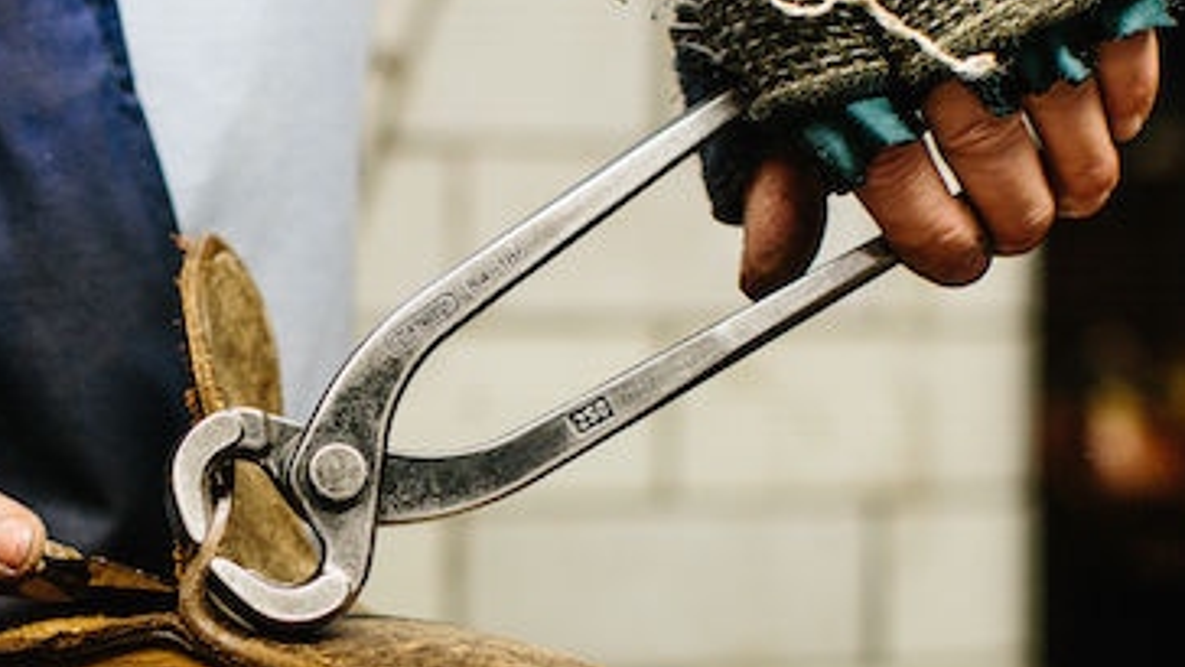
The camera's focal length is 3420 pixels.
3D distance between the metal pincers at (385, 362) and point (128, 255): 147 mm.
camera range to the metal pincers: 947 mm.
measured distance point (294, 509) to point (24, 379): 141 mm.
point (24, 379) distance from lens: 1067 mm.
camera range to point (37, 431): 1073 mm.
